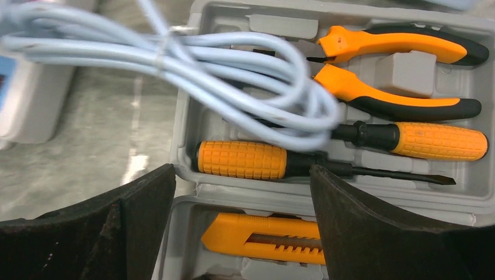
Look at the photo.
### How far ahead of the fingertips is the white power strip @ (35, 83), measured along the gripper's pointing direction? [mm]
Approximately 40 mm.

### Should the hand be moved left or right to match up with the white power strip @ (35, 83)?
Confirmed: left.

